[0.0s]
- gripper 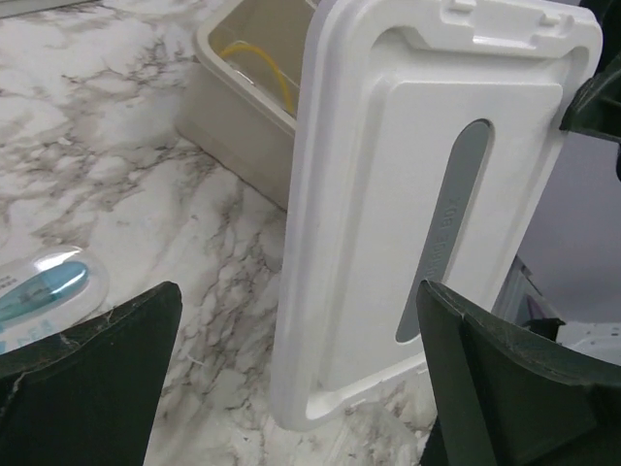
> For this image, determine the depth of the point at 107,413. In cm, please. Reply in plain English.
The depth of the point at 107,413 is 9.6 cm.
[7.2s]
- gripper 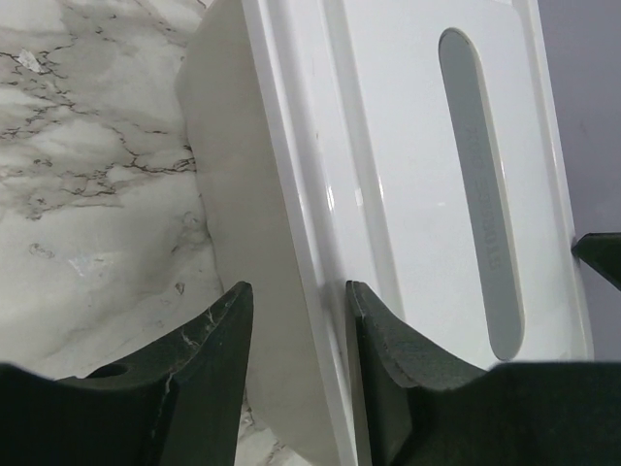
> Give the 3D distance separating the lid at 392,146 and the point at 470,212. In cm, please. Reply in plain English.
The straight-line distance between the lid at 392,146 and the point at 470,212 is 5.9 cm.
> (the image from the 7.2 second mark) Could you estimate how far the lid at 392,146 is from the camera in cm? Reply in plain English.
Seen from the camera, the lid at 392,146 lies at a depth of 17.1 cm.
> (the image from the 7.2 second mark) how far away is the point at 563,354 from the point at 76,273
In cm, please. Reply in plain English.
The distance separating the point at 76,273 and the point at 563,354 is roughly 29.0 cm.
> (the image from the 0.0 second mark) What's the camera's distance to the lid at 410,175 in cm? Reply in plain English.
The camera depth at the lid at 410,175 is 22.2 cm.
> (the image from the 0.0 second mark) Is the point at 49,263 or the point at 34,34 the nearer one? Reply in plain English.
Of the point at 49,263 and the point at 34,34, the one in front from the camera's view is the point at 49,263.
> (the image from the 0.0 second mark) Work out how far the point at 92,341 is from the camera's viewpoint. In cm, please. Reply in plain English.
The point at 92,341 is at a depth of 9.1 cm.
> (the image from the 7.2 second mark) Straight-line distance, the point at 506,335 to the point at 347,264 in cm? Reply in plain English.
Between the point at 506,335 and the point at 347,264, the distance is 11.5 cm.
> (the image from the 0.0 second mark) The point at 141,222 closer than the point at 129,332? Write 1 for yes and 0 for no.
0
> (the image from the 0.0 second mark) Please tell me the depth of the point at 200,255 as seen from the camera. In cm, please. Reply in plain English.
From the lens, the point at 200,255 is about 47.2 cm away.
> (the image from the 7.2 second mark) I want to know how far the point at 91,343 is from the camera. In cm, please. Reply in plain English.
In camera coordinates, the point at 91,343 has a depth of 23.8 cm.
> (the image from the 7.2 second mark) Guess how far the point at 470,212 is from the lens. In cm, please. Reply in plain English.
The distance between the lens and the point at 470,212 is 20.1 cm.
